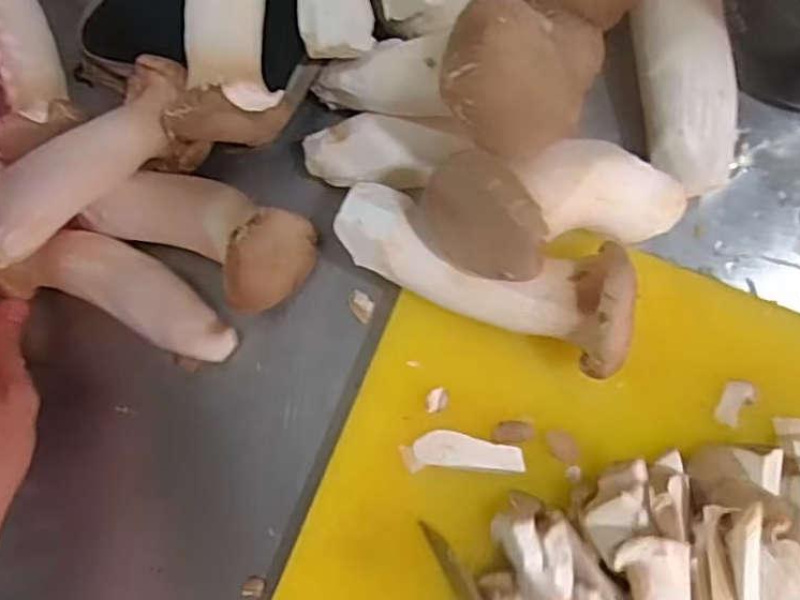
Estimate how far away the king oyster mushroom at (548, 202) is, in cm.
29.5
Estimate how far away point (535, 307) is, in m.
0.286
